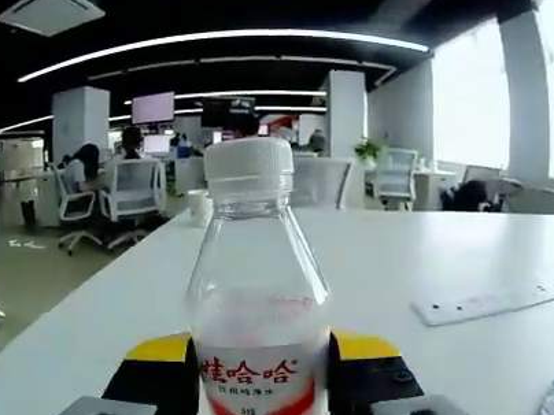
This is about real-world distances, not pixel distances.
The distance of point 355,204 from point 54,140 is about 5.20 meters.
The distance of point 136,132 from point 136,215 is about 0.75 meters.
The distance of point 280,65 from point 244,338 is about 5.90 meters.
